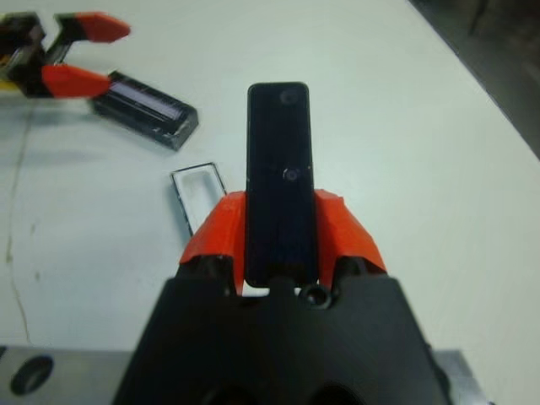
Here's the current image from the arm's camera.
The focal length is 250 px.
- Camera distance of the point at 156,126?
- 0.28 meters
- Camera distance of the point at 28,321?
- 0.21 meters
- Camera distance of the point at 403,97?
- 0.41 meters
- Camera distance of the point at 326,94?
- 0.38 meters
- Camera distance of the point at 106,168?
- 0.27 meters
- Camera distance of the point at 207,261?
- 0.07 meters
